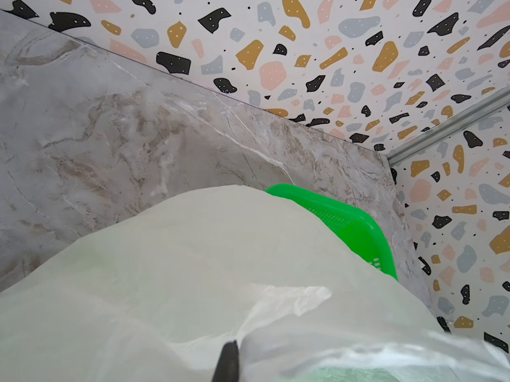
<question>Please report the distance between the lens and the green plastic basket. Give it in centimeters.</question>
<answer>Around 45.3 cm.</answer>
